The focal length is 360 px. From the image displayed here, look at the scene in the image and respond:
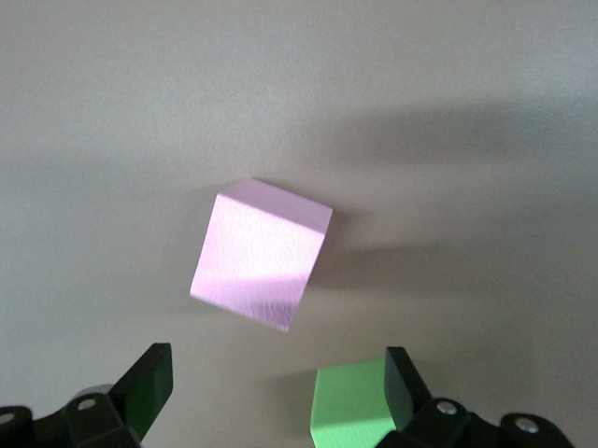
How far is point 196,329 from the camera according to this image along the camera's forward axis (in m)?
0.28

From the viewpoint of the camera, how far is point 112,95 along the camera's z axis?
9.24 inches

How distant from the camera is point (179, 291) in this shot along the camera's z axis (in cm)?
26.9

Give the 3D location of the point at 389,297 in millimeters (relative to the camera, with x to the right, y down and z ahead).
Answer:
(61, 48, 252)

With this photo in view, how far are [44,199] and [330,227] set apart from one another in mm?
208

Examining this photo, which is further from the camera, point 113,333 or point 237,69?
point 113,333

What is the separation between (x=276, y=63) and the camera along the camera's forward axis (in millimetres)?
218

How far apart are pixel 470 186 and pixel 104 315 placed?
0.929 feet

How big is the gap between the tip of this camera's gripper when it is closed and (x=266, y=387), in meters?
0.14

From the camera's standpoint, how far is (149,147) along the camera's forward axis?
24.1cm

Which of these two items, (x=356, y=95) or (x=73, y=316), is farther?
(x=73, y=316)

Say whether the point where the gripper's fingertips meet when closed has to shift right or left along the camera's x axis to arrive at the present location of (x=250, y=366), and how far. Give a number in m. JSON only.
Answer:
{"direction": "left", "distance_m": 0.029}

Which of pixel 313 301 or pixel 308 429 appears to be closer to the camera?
pixel 313 301

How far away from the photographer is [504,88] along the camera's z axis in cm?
20.8

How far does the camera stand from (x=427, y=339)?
0.845 feet

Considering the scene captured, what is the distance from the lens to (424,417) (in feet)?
0.33

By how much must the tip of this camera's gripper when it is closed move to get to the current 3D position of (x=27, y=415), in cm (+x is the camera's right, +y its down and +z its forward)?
(-6.4, -1.1, -6.6)

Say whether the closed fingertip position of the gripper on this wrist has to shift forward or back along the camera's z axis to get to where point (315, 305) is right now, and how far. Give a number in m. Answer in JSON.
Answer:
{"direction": "forward", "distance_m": 0.096}

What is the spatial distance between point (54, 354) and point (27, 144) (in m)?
0.17

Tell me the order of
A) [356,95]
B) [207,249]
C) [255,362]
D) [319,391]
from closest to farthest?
[207,249] < [356,95] < [319,391] < [255,362]

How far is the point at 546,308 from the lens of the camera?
24.1 cm

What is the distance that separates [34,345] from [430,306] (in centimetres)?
31.8

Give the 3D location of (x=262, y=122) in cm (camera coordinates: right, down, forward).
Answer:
(-2.5, -6.7, 22.9)

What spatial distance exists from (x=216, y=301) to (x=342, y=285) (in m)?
0.09

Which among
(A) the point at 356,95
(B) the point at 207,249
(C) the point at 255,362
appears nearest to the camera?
(B) the point at 207,249

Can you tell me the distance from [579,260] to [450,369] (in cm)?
11.2

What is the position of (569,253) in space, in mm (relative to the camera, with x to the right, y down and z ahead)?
(171, 16, 229)
